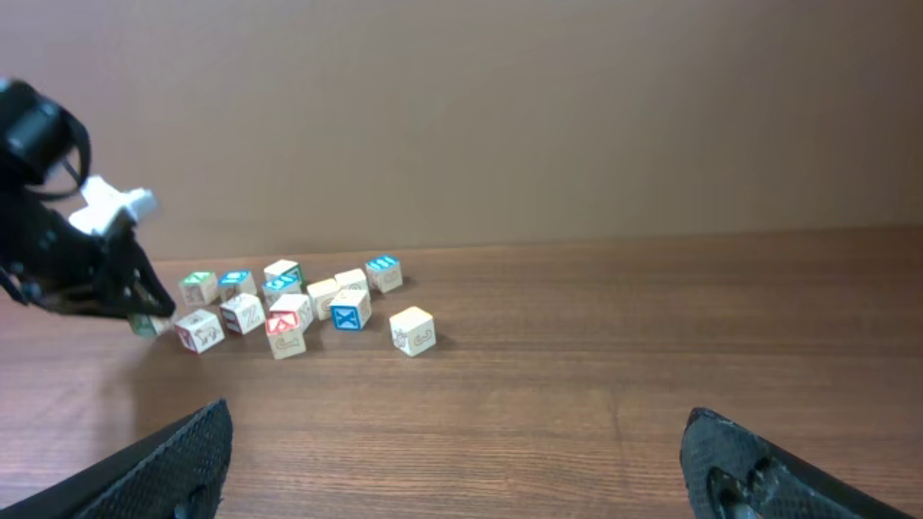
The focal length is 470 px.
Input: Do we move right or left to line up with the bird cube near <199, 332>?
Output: Easy: left.
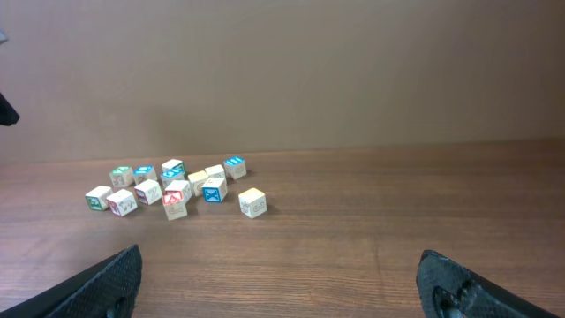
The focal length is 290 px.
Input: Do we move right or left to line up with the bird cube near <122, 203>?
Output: Easy: left.
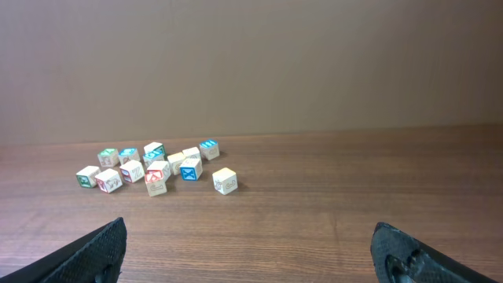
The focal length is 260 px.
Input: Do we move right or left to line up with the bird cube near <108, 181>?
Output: Easy: left.
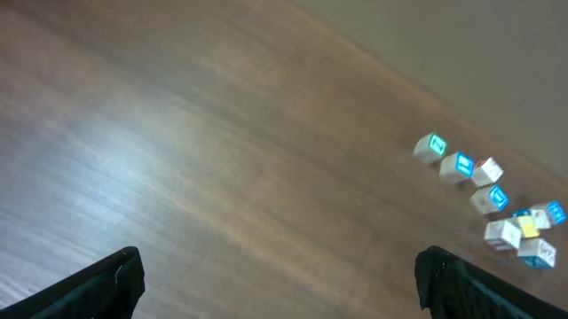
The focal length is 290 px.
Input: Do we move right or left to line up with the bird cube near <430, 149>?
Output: Easy: right.
